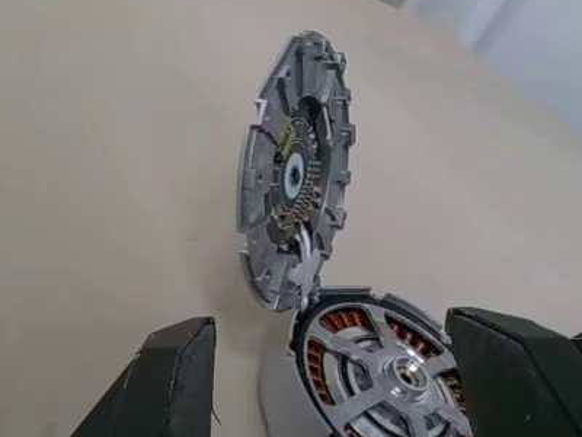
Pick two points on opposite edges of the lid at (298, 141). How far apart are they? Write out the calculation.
Actual size ≈ 8.4 cm
Opposite edges: (276, 311), (313, 32)
Size in the image = √((313 - 276)² + (311 - 32)²) = 281 px
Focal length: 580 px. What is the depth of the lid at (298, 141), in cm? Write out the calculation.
Distance = focal length · actual size / size in the image = 580 · 8.4 / 281 = 17.3 cm
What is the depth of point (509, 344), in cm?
8.3
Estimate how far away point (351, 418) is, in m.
0.171
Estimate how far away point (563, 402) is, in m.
0.069
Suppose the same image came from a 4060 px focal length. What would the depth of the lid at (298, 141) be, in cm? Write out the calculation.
Distance = focal length · actual size / size in the image = 4060 · 8.4 / 281 = 121.4 cm
